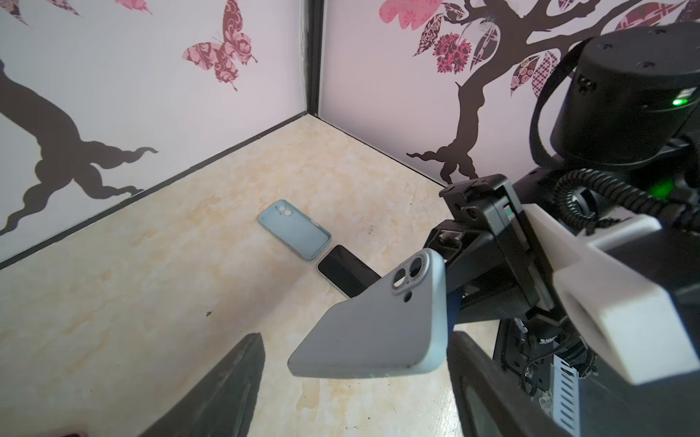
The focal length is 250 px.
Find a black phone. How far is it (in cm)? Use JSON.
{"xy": [346, 270], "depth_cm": 46.4}
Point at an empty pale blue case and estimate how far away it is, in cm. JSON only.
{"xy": [294, 229], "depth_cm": 51.2}
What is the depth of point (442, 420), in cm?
34.5
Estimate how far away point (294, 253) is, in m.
0.480
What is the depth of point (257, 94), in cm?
69.2
